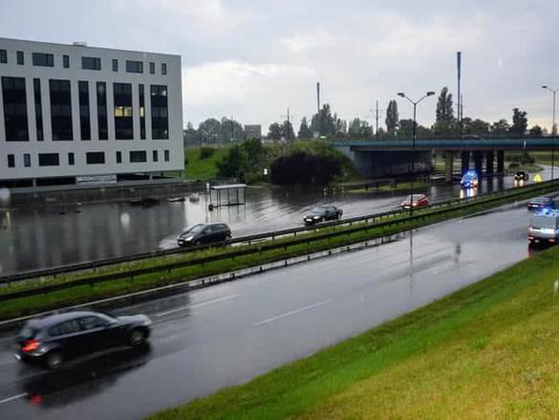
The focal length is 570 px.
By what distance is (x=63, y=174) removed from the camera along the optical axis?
7091 cm

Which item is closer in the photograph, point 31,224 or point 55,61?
point 31,224

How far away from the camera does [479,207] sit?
169 ft

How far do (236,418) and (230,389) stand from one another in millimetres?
2223

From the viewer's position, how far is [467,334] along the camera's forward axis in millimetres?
14378

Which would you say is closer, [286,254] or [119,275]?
[119,275]

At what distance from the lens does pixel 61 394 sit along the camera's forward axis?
45.5ft

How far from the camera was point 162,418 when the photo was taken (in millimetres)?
11969

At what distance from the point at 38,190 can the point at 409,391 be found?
65.5 metres

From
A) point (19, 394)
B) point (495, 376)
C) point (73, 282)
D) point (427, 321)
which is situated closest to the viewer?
point (495, 376)

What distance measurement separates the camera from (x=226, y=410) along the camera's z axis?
1198 centimetres

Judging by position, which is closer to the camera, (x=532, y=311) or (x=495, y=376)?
(x=495, y=376)

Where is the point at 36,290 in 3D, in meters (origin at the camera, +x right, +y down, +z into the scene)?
(-9.24, 3.06, 21.84)

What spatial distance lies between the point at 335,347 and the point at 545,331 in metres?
5.78

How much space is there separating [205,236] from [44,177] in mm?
43351

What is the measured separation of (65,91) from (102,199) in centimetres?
1502

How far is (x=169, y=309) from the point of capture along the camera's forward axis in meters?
21.3

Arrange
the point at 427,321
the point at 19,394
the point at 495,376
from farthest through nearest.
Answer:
the point at 427,321, the point at 19,394, the point at 495,376

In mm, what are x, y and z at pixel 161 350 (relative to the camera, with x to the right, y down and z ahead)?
(-3457, 4134, 16826)

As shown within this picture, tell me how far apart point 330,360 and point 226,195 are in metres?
57.7

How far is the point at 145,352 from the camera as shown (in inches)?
658

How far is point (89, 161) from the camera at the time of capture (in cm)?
7300

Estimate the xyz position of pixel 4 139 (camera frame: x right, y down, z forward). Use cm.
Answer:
(-3196, -821, 6666)
